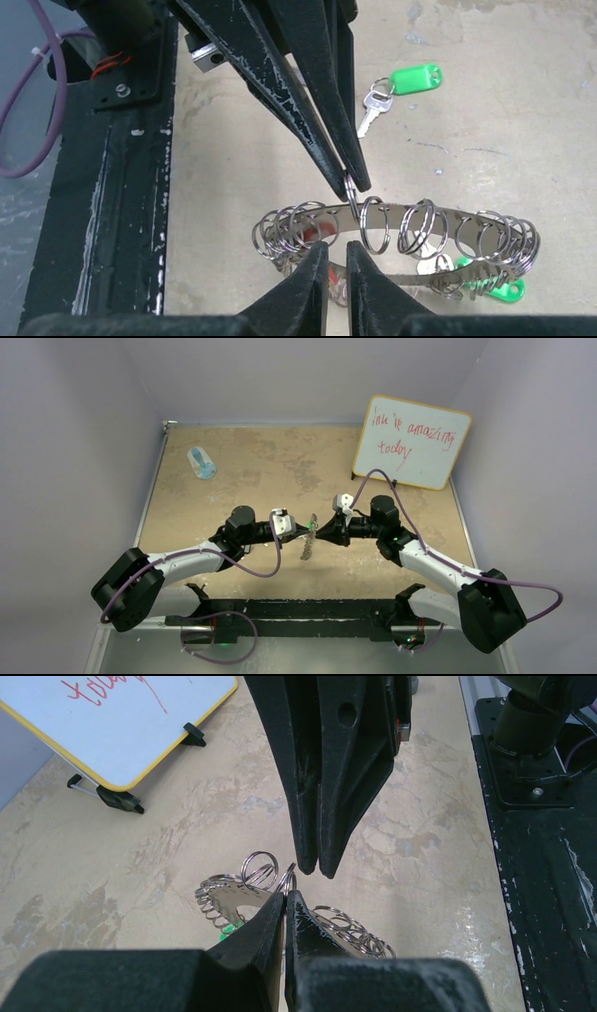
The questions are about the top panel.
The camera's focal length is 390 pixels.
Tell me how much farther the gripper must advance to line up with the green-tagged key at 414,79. The remaining forward travel before the fingers are even with the green-tagged key at 414,79 is 0.227 m.
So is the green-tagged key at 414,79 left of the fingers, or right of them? Measured against the claw, the green-tagged key at 414,79 lies right.
